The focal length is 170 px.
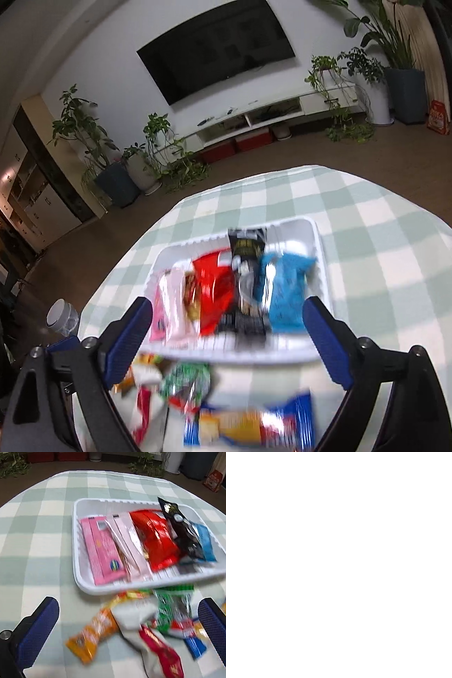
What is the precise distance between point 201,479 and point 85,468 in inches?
59.50

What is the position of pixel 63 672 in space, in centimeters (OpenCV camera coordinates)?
(-5.6, 11.9, 15.5)

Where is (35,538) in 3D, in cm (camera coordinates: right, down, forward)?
(-13.1, -4.2, 26.3)

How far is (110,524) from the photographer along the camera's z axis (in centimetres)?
24.6

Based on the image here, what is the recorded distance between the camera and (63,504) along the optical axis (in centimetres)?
33.1

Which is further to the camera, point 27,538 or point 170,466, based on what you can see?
point 170,466

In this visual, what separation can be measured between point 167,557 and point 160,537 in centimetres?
3.4

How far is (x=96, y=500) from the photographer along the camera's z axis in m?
0.305

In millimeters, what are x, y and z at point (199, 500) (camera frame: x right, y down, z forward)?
(268, -200, 450)

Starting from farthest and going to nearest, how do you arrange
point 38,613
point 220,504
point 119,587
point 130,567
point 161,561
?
point 220,504
point 161,561
point 130,567
point 119,587
point 38,613

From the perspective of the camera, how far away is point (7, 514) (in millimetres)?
291

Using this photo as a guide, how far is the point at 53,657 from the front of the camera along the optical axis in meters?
0.164

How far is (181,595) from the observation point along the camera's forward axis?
21.5 centimetres

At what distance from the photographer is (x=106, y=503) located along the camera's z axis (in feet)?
1.018

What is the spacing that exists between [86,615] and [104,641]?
0.128 ft

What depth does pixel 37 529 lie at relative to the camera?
278 millimetres

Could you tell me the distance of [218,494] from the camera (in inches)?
68.55

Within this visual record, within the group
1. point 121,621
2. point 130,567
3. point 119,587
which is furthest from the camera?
point 130,567

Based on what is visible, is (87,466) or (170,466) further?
(170,466)

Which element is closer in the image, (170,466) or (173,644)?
(173,644)

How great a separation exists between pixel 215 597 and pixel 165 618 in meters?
0.119

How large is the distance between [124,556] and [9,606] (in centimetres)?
17.4

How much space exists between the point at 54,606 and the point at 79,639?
3.20 inches
